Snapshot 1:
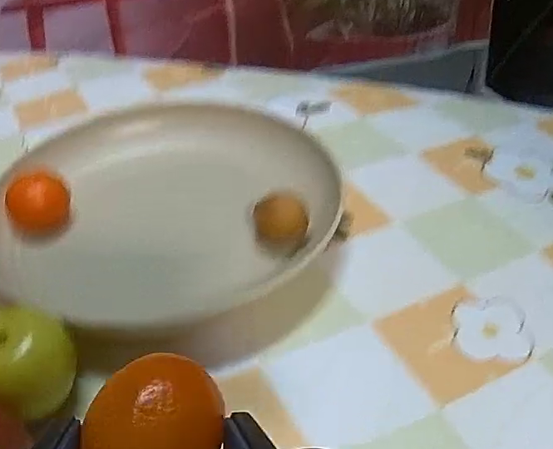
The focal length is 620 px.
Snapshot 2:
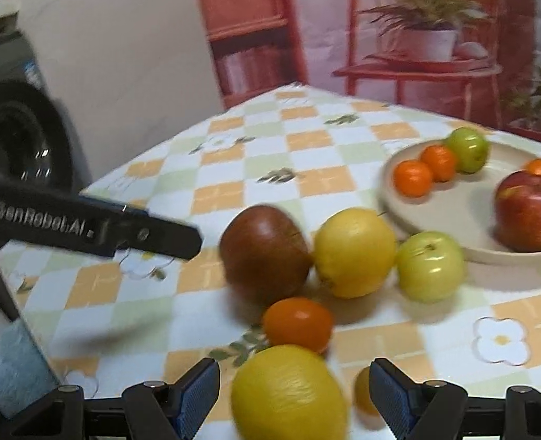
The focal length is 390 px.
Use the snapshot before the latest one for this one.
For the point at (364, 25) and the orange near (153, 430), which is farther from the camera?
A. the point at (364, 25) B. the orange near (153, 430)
A. the point at (364, 25)
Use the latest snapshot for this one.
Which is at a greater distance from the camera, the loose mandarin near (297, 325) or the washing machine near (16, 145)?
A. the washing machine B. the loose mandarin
A. the washing machine
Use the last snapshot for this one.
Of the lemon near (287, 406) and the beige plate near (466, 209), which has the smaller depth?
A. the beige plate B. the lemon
B. the lemon
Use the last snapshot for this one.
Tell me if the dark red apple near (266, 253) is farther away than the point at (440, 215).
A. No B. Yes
A. No
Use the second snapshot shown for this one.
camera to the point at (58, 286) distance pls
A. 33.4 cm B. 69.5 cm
A. 33.4 cm
